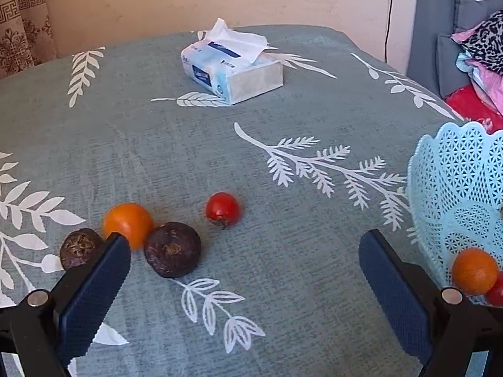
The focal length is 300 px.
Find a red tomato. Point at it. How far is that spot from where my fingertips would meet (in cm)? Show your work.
Where the fingertips would meet: pixel (243, 228), depth ≈ 13.1 cm
Red tomato: pixel (221, 207), depth ≈ 23.1 cm
Forward = object depth - fingertip depth = 23.1 - 13.1 = 10.0 cm
Right of the fingertips ≈ -1.7 cm
Down from the fingertips ≈ 1.0 cm
Distance = √(forward² + right² + down²) = √(10.0² + (-1.7)² + 1.0²) = 10.2 cm
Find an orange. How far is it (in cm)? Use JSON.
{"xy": [128, 219], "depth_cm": 20.5}
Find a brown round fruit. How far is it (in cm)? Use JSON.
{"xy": [172, 247], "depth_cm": 19.8}
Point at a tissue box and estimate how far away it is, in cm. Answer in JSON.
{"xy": [235, 78], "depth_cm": 36.3}
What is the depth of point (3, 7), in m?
0.52
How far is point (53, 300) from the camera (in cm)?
6.4
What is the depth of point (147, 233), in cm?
20.8
